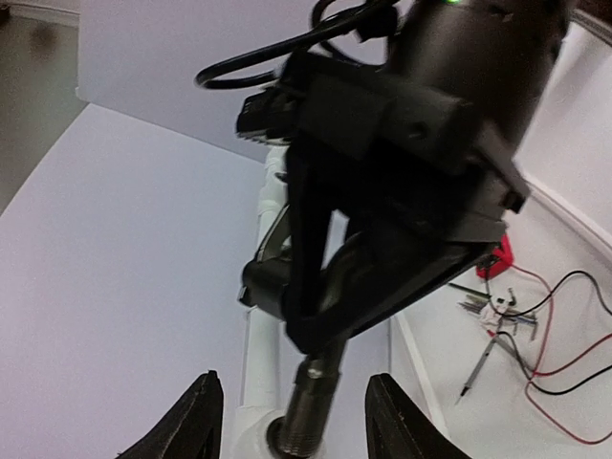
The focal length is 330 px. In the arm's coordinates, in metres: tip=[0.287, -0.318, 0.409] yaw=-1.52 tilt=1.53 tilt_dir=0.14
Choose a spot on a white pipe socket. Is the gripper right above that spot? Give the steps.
White pipe socket: pixel (251, 432)
Going straight down, the gripper lands: right of the picture
Offset right in the picture ≈ -0.078 m
Offset up in the picture ≈ 0.015 m
Picture right, in the arm's axes = (cos(yaw), sin(yaw)) = (cos(-1.52), sin(-1.52)) = (0.051, -0.999)
Picture up, in the arm's axes = (-sin(yaw), cos(yaw)) = (0.999, 0.051)
Move = offset right × picture right + offset up × picture up = -0.078 × (0.051, -0.999) + 0.015 × (0.999, 0.051) = (0.011, 0.079) m
New position = tip + move = (0.287, -0.318) + (0.011, 0.079) = (0.298, -0.239) m
Length of the move = √(0.011² + 0.079²) = 0.080 m
Lined up (within 0.02 m)? 0.080 ≥ 0.02, so no
